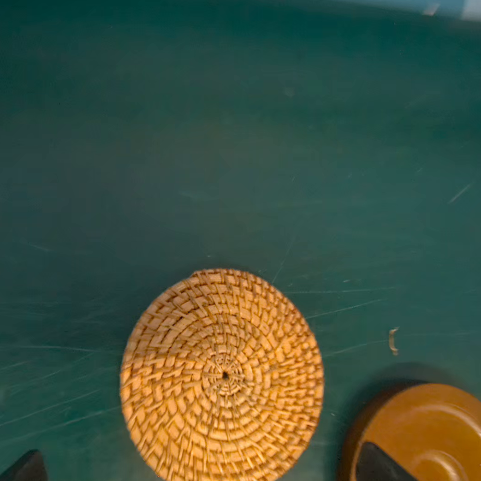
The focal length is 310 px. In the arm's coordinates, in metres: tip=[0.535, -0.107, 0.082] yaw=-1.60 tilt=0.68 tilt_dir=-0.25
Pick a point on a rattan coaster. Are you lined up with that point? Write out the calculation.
Rattan coaster: at (222, 383)
Spot straight below the gripper: (173, 414)
Offset right in the picture ≈ 0.025 m
Offset up in the picture ≈ 0.013 m
Picture right, in the arm's axes = (cos(yaw), sin(yaw)) = (cos(-1.60), sin(-1.60)) = (-0.029, -1.000)
Picture up, in the arm's axes = (-sin(yaw), cos(yaw)) = (1.000, -0.029)
Move = offset right × picture right + offset up × picture up = 0.025 × (-0.029, -1.000) + 0.013 × (1.000, -0.029) = (0.012, -0.025) m
Goal = tip + move = (0.535, -0.107) + (0.012, -0.025) = (0.547, -0.132) m
Distance to move = √(0.012² + (-0.025)²) = 0.028 m
Lined up (within 0.02 m)? 0.028 ≥ 0.02, so no
